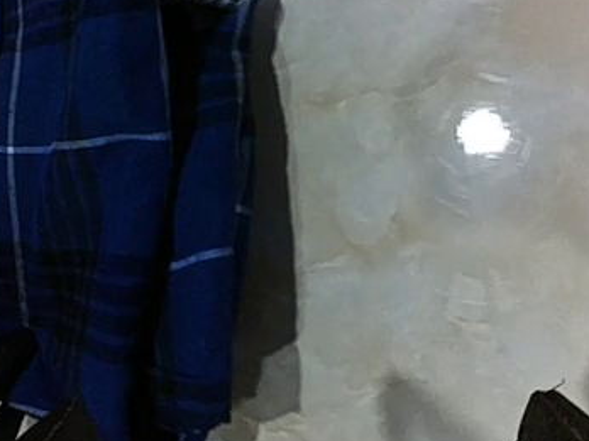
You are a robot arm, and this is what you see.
(1) If this photo were cropped to just its left half, would most of the plaid shirt at <71, 174> survive the crop? Return JSON.
Solution: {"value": "yes"}
(2) If you guide a person facing the camera toward the plaid shirt at <71, 174> by clock directions, with 12 straight ahead, is it closer to 9 o'clock or 3 o'clock? Return JSON.
Solution: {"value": "3 o'clock"}
